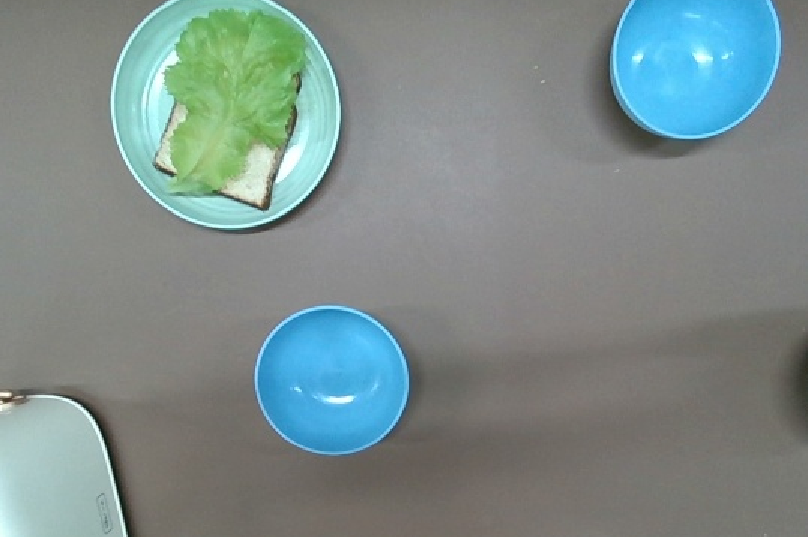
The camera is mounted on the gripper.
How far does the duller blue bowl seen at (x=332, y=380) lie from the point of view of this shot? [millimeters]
Roughly 552 mm from the viewpoint.
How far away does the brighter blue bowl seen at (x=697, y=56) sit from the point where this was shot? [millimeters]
Estimated at 503 mm.
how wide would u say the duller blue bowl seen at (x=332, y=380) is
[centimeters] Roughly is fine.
That'd be about 14 cm.
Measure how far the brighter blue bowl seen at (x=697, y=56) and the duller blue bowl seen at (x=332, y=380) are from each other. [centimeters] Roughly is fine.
My estimate is 43 cm.
